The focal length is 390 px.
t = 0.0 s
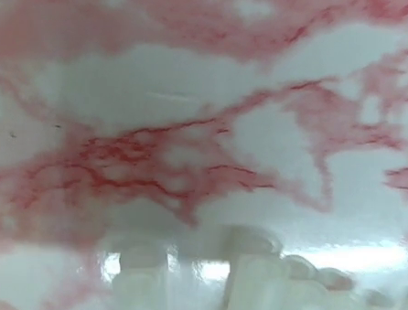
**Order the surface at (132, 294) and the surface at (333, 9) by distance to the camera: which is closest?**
surface at (333, 9)

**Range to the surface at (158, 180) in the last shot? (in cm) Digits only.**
10.2

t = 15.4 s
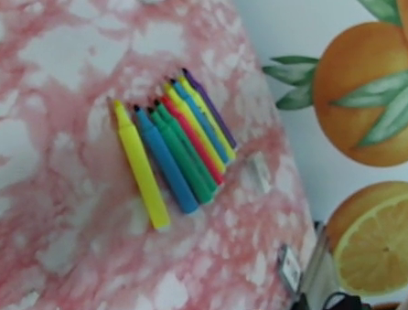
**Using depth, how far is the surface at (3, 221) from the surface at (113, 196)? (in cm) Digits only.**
10.5

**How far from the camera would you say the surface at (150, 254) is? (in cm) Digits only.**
33.7

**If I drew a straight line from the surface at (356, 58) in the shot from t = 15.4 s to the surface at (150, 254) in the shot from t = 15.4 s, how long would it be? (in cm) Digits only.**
51.2

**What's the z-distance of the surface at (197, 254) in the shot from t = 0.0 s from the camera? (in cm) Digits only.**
10.9

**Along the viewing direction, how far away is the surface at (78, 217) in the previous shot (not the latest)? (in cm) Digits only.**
10.5

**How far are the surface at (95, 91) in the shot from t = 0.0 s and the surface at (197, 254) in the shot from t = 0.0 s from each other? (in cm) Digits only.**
5.3

